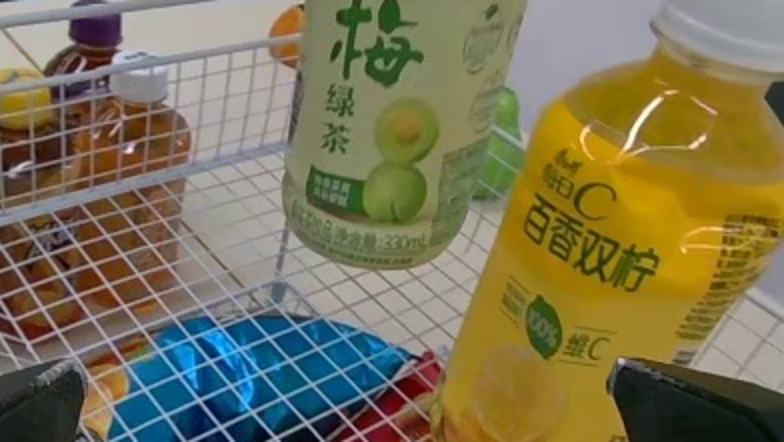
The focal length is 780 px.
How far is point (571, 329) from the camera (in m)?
0.192
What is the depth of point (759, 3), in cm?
15.2
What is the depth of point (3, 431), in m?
0.074
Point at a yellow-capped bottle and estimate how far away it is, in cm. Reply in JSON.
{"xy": [661, 187], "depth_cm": 16.6}
